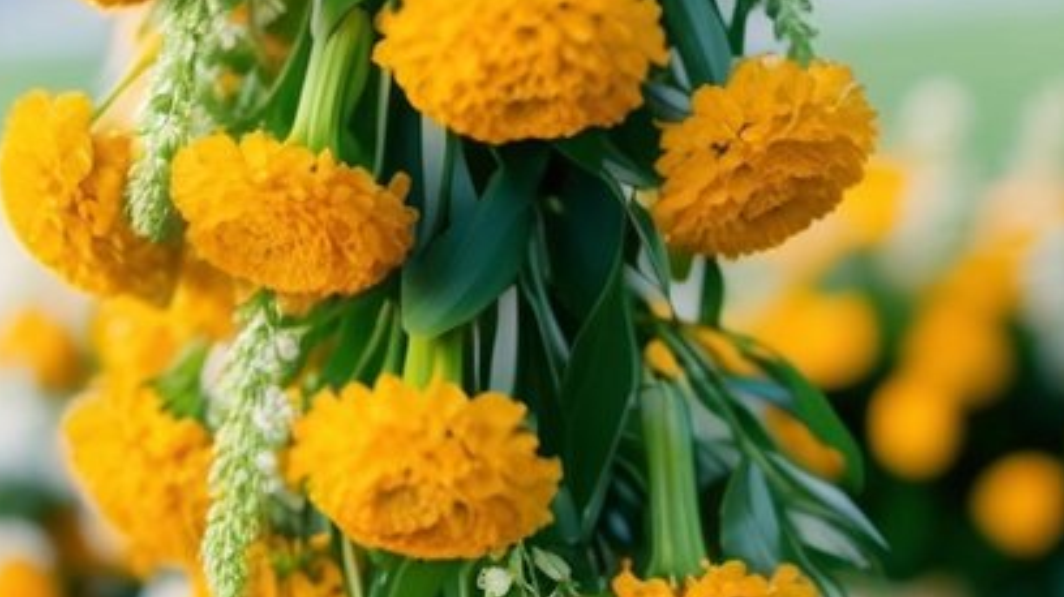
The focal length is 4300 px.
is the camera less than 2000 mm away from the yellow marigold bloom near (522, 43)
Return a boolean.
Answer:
True
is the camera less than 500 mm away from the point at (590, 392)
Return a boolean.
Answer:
False
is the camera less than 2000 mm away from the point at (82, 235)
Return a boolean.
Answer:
True
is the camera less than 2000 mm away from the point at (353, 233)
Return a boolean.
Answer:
True
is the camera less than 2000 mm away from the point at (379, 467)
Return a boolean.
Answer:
True
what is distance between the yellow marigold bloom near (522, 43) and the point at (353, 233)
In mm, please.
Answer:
72 mm.
